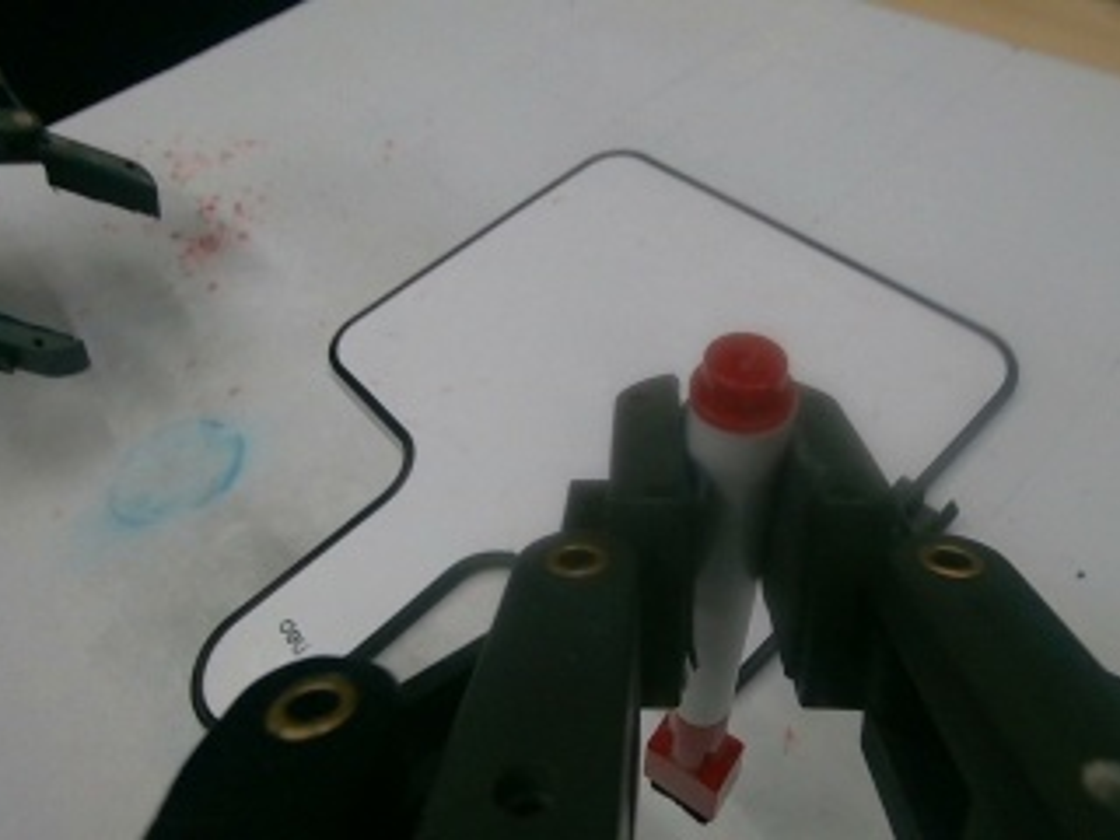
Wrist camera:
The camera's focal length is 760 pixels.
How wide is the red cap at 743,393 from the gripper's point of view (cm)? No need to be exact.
1
